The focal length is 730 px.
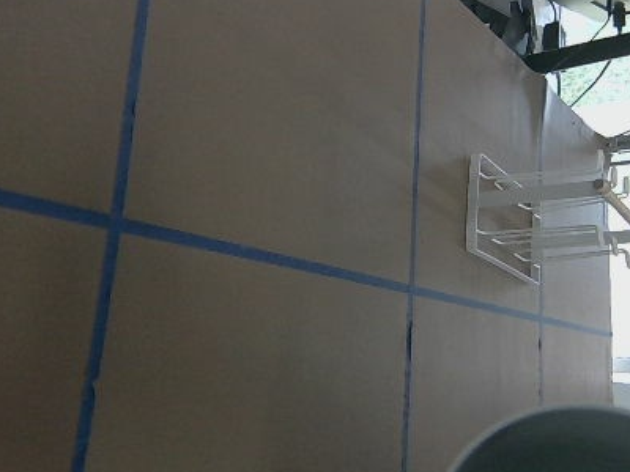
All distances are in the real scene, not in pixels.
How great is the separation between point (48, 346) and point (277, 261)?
0.218 m

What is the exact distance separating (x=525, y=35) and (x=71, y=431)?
1.119 meters

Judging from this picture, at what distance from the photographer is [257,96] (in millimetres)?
615

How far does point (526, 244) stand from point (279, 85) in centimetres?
58.5

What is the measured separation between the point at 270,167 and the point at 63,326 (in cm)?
22.8

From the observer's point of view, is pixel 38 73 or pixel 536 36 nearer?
pixel 38 73

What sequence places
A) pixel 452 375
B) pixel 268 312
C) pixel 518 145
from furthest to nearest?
pixel 518 145 > pixel 452 375 > pixel 268 312

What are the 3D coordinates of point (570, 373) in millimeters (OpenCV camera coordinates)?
(428, 231, 1216)

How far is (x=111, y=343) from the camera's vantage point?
0.489 meters

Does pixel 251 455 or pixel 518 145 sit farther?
pixel 518 145

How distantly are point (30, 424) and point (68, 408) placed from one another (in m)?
0.025

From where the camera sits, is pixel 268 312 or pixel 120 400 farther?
pixel 268 312

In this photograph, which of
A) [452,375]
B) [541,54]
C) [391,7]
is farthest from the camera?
[541,54]

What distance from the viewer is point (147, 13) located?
523 millimetres

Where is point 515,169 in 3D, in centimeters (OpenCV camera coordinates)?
(30.0, -10.0, 107.3)

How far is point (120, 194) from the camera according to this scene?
0.499 m

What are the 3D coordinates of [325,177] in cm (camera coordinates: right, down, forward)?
(1.0, -5.5, 68.6)

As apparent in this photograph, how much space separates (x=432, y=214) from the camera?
0.852 meters

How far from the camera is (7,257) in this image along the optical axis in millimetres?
434

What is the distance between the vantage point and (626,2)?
1.198 m

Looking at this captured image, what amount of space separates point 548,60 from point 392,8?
23.96 inches

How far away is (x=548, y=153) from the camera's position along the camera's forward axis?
1.204 m

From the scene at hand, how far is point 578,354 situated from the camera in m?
1.255
